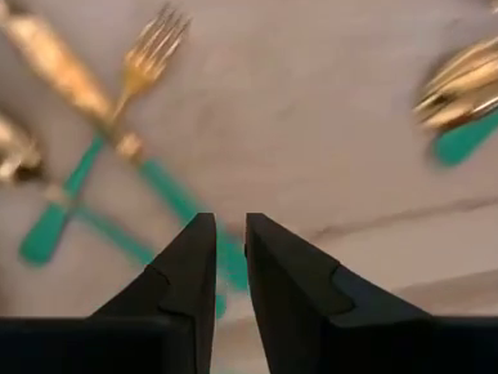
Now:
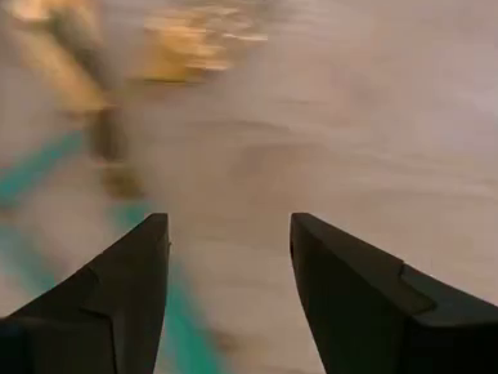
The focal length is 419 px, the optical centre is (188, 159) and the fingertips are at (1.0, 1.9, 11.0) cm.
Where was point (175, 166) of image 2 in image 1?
[167, 135]
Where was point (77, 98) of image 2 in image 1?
[96, 117]
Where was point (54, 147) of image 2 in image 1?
[92, 149]
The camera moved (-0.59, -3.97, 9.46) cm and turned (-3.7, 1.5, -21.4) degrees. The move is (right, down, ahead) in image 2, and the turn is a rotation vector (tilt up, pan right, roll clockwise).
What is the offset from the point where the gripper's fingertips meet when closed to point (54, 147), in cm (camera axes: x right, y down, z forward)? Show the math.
In image 1: (92, 149)
Lens distortion: small
Corrected for the turn = (92, 149) rotated by (3.7, -1.5, 21.4) degrees = (95, 85)
Parallax in y = 85 - 147 = -62 px
Pixels from centre = 85 - 159 = -74 px
Depth = (focal length · move down - pixels from centre · move ahead) / parallax = (419 · (-3.97) - (-74) · 9.46) / (-62) = (-1663.43 - (-700.04)) / (-62) = -963.39 / (-62) = 15.5 cm
Right of the camera = (x - centre x) · depth / focal length = (54 - 188) · 15.5 / 419 = -5.0 cm
Down from the camera = (y - centre y) · depth / focal length = (147 - 159) · 15.5 / 419 = -0.4 cm
From the fingertips = (right, down, depth) - fingertips = (-5.0, -0.4, 15.5) - (1.0, 1.9, 11.0) = (-6.0, -2.3, 4.5) cm
Is that point where the fingertips would close? no
